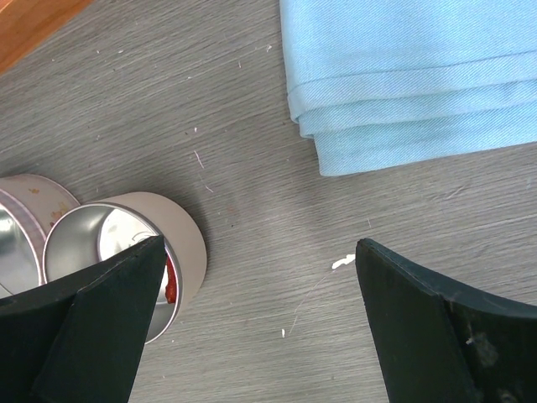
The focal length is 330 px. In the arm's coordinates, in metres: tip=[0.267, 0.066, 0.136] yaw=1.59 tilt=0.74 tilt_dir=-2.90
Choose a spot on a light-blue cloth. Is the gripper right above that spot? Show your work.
Light-blue cloth: at (404, 81)
Spot straight below the gripper: (292, 203)
Error right in the image ~ 0.074 m
Error up in the image ~ 0.084 m
Image right, in the arm's axes = (cos(yaw), sin(yaw)) = (cos(1.59), sin(1.59)) = (-0.019, 1.000)
Image up, in the arm's axes = (-sin(yaw), cos(yaw)) = (-1.000, -0.019)
Move = error right * image right + error up * image up = 0.074 * (-0.019, 1.000) + 0.084 * (-1.000, -0.019) = (-0.085, 0.072) m
New position = tip + move = (0.267, 0.066) + (-0.085, 0.072) = (0.182, 0.138) m
Distance to move = sqrt((-0.085)**2 + 0.072**2) = 0.111 m
Lined up (within 0.02 m)? 0.111 >= 0.02, so no
